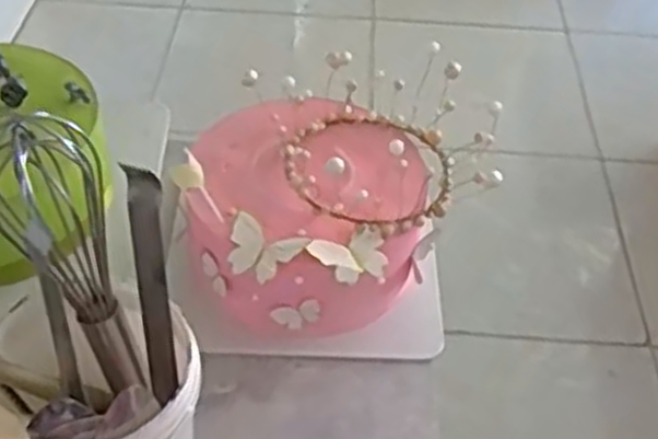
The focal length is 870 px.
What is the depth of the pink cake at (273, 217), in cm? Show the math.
Opposite edges: (177, 226), (430, 226)
Actual size ≈ 18.6 cm
Size in the image = 430 − 177 = 253 px
Distance = focal length × actual size / size in the image = 870 × 18.6 / 253 = 64.0 cm
